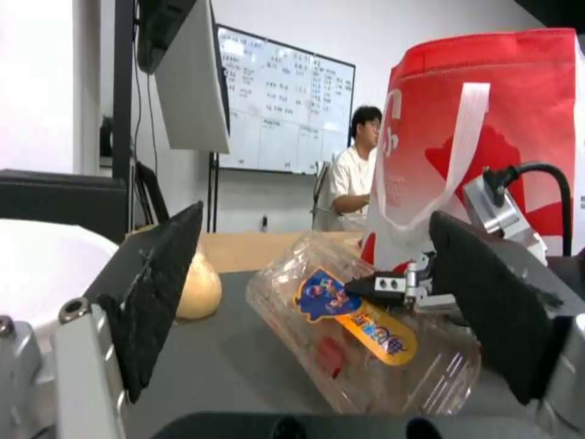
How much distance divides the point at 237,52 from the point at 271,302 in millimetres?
2607

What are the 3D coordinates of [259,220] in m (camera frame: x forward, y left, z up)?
(3.075, 0.343, 0.004)

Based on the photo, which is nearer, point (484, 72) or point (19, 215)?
point (484, 72)

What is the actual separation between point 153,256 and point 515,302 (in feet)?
0.336

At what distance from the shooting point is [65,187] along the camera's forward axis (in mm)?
482

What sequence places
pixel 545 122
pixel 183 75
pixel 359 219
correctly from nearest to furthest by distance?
1. pixel 545 122
2. pixel 183 75
3. pixel 359 219

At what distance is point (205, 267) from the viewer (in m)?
0.357

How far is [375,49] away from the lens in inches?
129.26

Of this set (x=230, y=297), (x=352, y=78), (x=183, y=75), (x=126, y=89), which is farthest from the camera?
(x=352, y=78)

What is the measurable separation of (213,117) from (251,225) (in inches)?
57.66

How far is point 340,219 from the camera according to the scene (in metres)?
2.020

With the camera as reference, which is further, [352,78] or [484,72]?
[352,78]

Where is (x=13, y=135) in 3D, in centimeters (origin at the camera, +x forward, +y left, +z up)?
(54.3, 51.8, 12.0)

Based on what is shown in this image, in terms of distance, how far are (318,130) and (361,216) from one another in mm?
1387

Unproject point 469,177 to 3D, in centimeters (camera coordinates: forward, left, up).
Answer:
(29.8, -18.0, 3.3)

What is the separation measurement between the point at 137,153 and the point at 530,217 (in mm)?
2656

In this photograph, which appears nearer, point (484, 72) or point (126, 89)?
point (484, 72)

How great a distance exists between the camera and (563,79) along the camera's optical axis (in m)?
0.279

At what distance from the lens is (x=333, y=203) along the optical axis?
2.072 metres

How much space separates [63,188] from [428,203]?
1.815ft

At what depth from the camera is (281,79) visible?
2.819m

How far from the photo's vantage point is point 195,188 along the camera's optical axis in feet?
8.790

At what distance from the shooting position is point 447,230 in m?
0.110
